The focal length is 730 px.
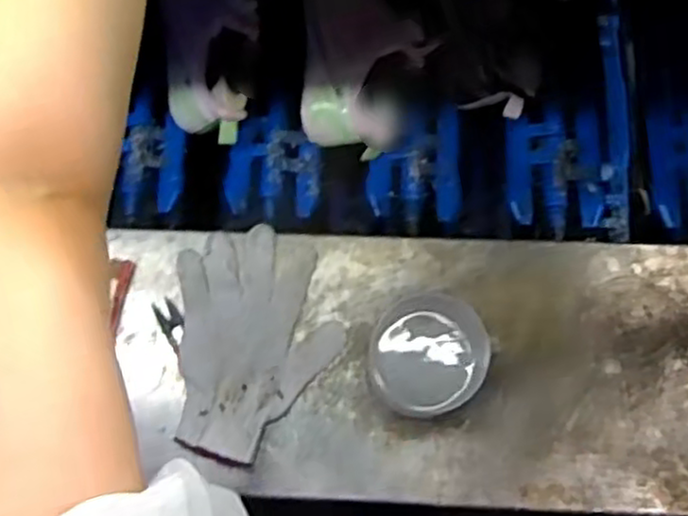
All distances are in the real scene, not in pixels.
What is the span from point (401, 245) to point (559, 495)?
25.8 centimetres

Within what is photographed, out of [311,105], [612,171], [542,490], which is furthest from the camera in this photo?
[612,171]

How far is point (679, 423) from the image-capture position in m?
0.64

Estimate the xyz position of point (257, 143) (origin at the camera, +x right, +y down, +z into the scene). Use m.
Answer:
(-0.090, -0.119, 0.755)

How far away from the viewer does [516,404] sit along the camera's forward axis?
644 millimetres

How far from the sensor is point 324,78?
0.71 metres

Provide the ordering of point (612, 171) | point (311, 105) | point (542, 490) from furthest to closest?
point (612, 171)
point (311, 105)
point (542, 490)

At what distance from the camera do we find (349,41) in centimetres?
71.4

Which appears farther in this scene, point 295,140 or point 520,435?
point 295,140

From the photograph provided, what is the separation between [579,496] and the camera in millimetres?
628

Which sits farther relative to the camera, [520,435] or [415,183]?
[415,183]

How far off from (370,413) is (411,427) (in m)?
0.04

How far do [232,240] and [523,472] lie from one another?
1.084ft

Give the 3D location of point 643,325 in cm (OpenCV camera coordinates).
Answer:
(26.8, 6.1, 66.5)

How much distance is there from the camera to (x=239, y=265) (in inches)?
26.63

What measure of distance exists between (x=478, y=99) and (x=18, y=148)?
0.56 m

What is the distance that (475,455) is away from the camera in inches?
24.98

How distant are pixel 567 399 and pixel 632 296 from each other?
0.11 meters

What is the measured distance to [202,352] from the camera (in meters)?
0.65

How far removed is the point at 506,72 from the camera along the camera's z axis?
2.371 feet

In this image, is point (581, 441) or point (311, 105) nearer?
point (581, 441)

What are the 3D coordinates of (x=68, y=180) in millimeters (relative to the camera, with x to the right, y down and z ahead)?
(-102, -29, 266)

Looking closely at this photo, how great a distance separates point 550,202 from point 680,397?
0.21 metres
